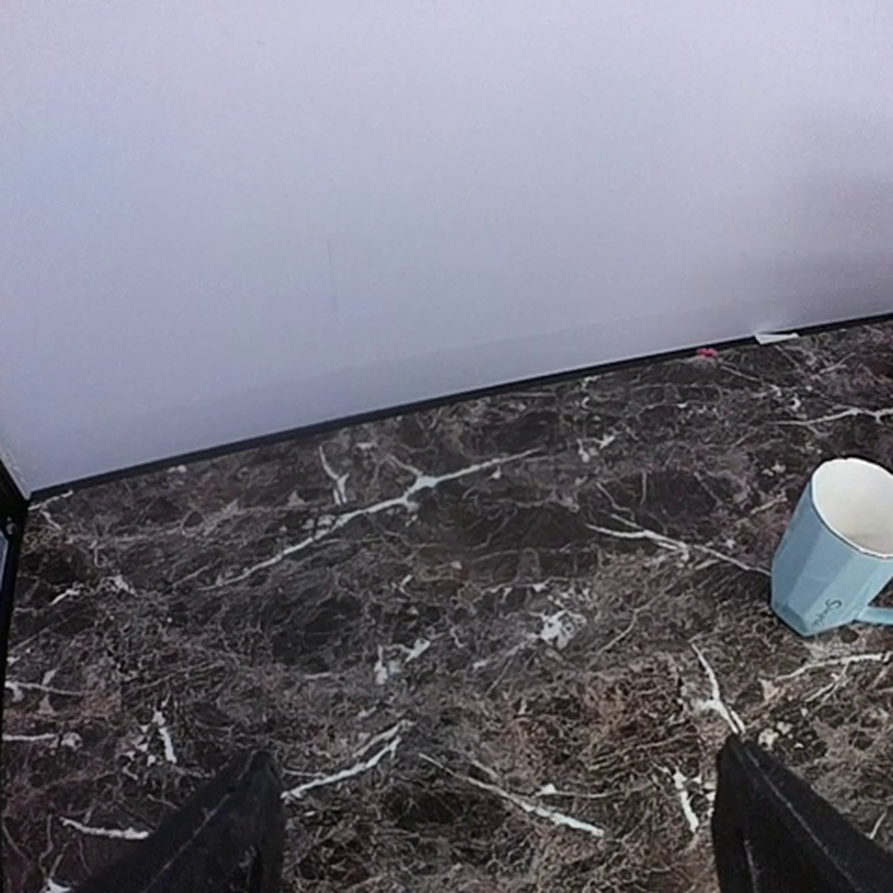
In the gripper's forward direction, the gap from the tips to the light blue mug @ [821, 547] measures 9.0 inches.
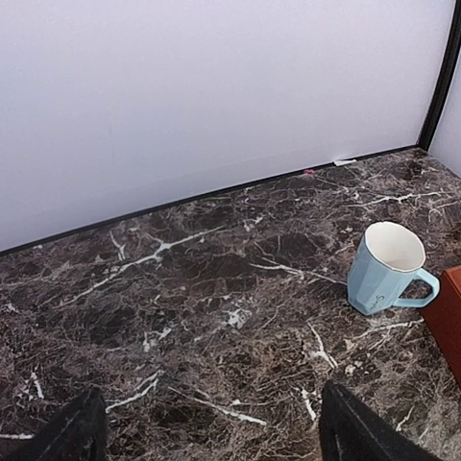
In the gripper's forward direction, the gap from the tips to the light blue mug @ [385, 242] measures 10.9 inches.
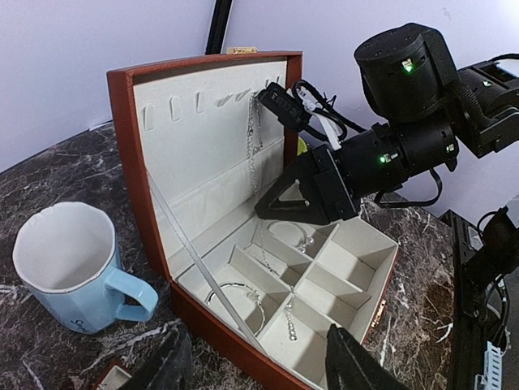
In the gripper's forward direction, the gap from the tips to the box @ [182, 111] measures 5.8 inches.
